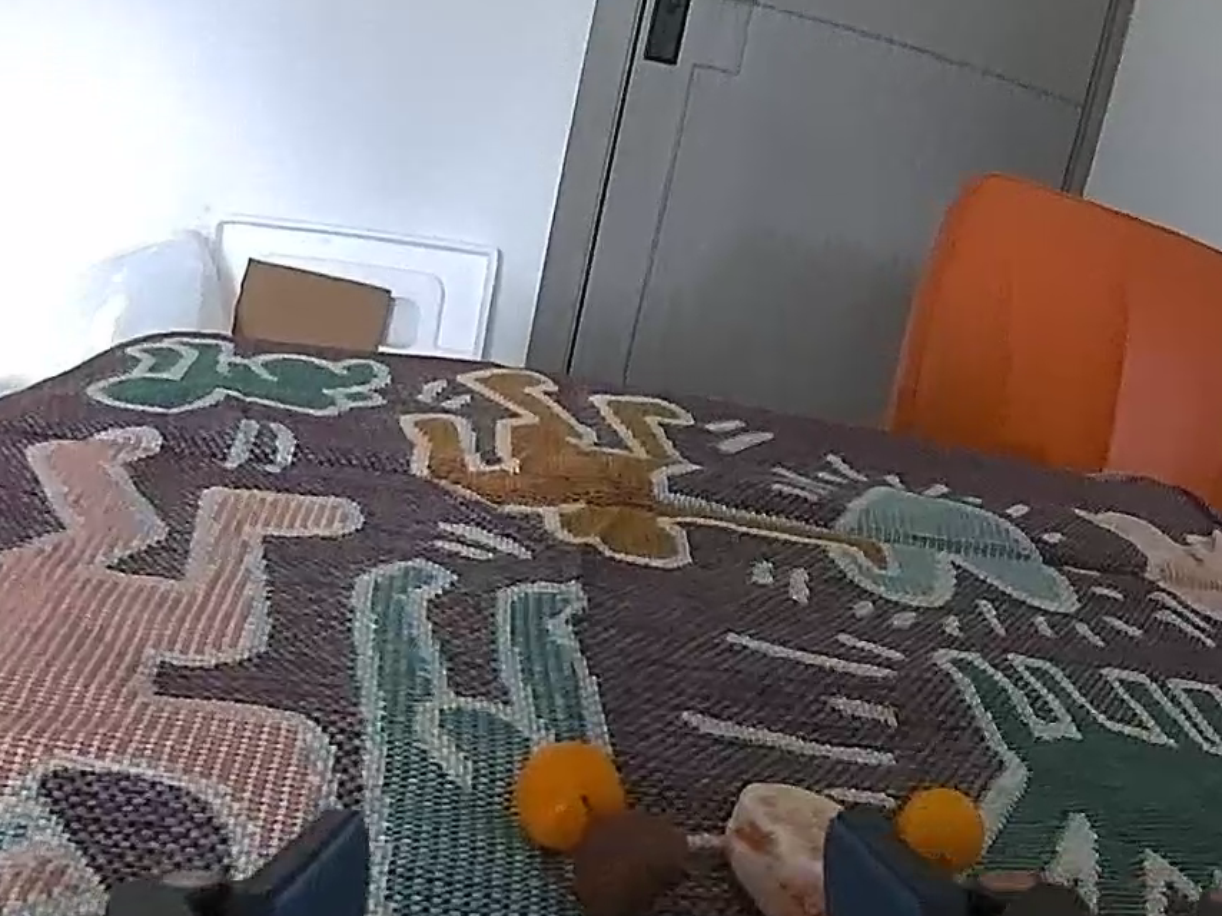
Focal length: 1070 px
I'd like to know the width of the small orange fruit @ (563,786). 26 mm
I'd like the distance from the camera to the patterned woven cloth. 302 mm
How far away from the viewer does the small orange fruit @ (563,786) sit? 234 mm
how far is it the small orange fruit @ (563,786) to the patterned woven cloth @ (198,593) 137 mm
